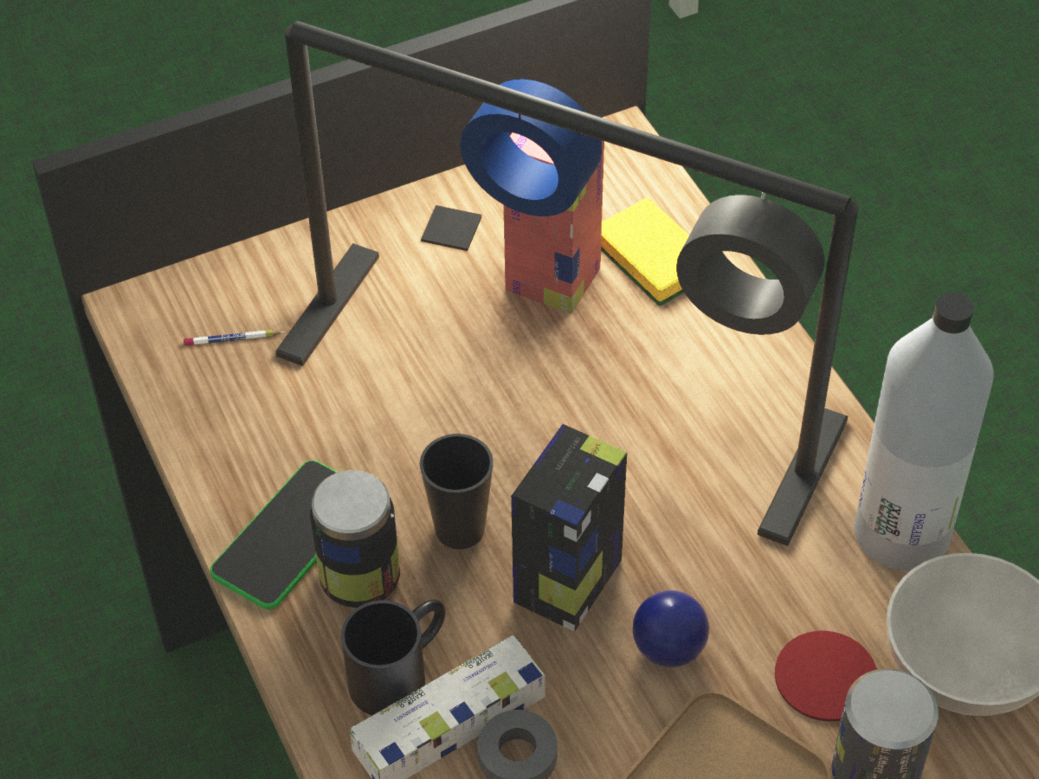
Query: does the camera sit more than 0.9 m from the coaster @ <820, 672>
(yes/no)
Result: yes
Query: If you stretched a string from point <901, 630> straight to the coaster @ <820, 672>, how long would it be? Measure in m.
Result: 0.08 m
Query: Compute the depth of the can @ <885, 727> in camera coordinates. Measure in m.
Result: 1.63 m
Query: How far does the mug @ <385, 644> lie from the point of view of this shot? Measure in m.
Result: 1.80 m
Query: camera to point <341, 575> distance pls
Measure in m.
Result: 1.80 m
